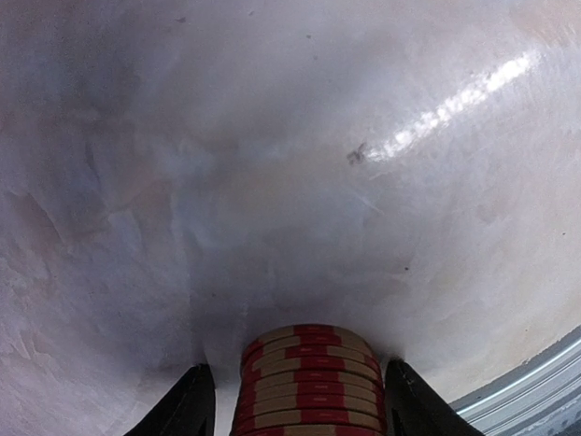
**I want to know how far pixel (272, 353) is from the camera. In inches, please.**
3.0

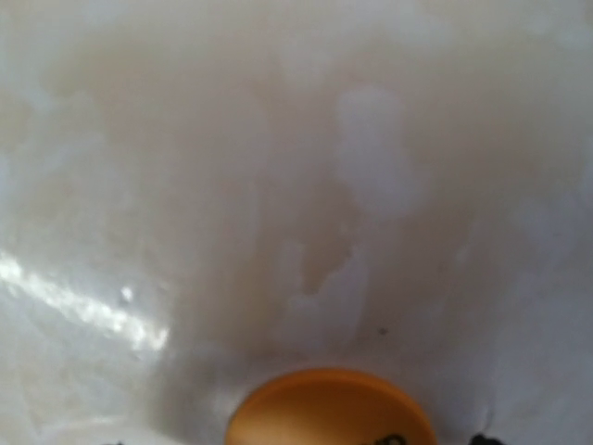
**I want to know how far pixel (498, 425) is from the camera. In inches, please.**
3.8

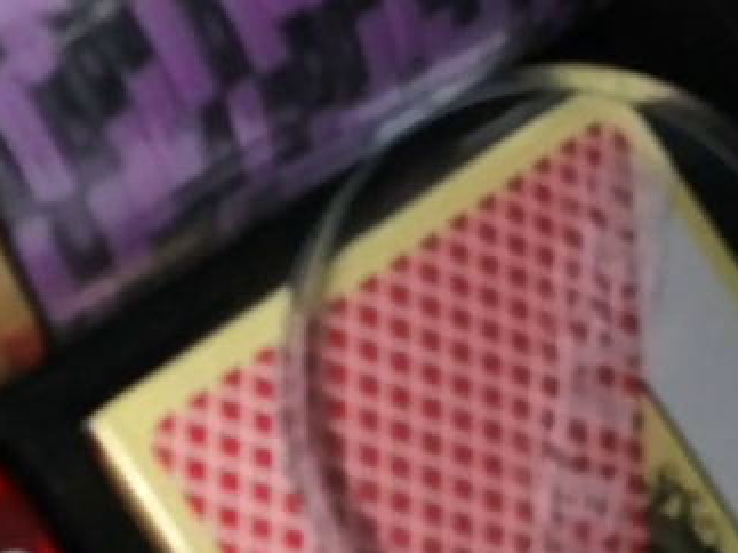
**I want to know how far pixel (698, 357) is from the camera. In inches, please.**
4.6

